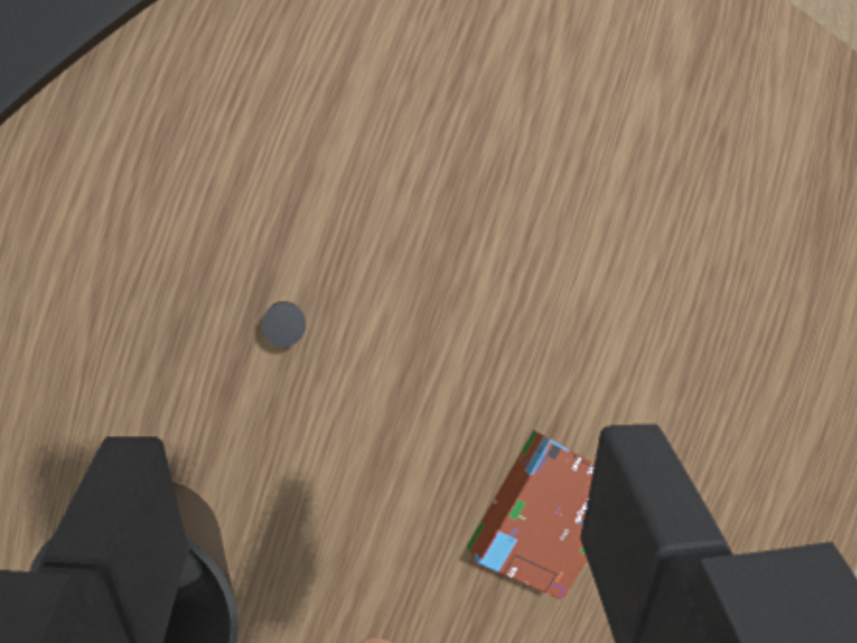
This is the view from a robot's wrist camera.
estimated depth of the cap: 30.8 cm
hand-cam up/down offset from the tool axis to the box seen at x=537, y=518: Down: 15.6 cm
the tray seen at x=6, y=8 lateral displacement from the jaws: Left: 18.6 cm
fingers-to-tray vertical offset, tool frame: Up: 9.5 cm
lateral correction for the cap: Left
